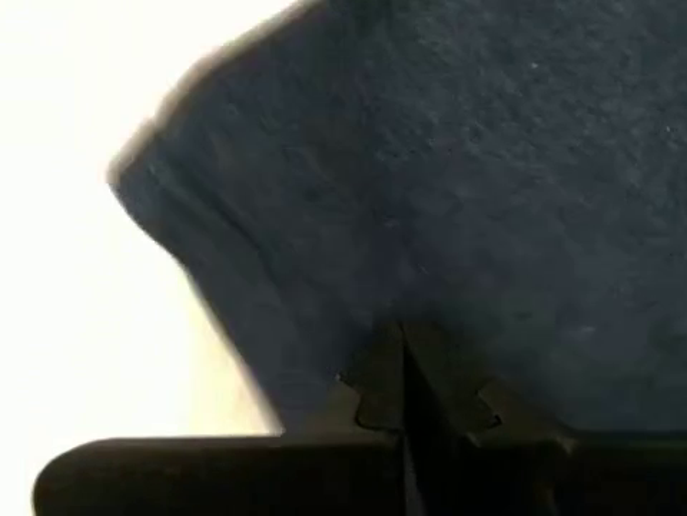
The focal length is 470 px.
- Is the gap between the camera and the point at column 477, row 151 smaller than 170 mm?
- yep
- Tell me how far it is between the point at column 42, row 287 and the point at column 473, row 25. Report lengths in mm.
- 147 mm
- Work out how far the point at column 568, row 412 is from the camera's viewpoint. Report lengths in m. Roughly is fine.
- 0.11 m
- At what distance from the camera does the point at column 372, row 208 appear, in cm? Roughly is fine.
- 12 cm
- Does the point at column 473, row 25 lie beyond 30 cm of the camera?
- nope
